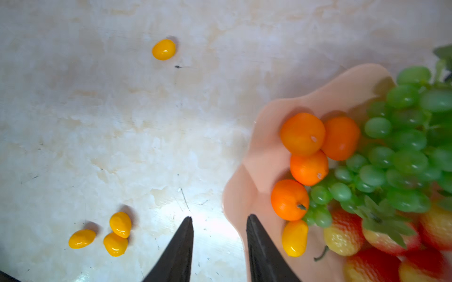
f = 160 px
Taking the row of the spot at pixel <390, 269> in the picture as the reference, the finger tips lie above it.
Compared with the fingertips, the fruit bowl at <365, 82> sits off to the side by 5.4in right.
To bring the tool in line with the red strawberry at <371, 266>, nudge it right.
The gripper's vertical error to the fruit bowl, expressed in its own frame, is 2.5in up.
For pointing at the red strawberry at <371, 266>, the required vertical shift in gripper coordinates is down.
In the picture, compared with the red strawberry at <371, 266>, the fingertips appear higher.
